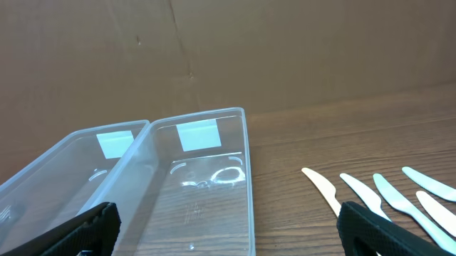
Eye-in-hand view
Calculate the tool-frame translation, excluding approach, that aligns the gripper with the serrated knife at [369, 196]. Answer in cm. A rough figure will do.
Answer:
Move the gripper 20 cm right and 15 cm down.
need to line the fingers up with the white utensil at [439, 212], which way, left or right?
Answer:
From what I can see, right.
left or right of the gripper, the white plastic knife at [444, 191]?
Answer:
From what I can see, right.
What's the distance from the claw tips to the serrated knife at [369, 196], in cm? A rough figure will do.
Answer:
Roughly 31 cm.
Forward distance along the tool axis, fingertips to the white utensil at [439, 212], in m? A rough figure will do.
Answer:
I'd say 0.14 m.
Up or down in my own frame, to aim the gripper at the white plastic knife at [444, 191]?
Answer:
Shift down.
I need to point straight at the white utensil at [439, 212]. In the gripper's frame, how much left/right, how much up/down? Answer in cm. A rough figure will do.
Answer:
To line the gripper up with the white utensil at [439, 212] in its own frame, it should move 26 cm right and 14 cm down.
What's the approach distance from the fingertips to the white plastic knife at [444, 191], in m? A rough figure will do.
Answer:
0.17 m or so.
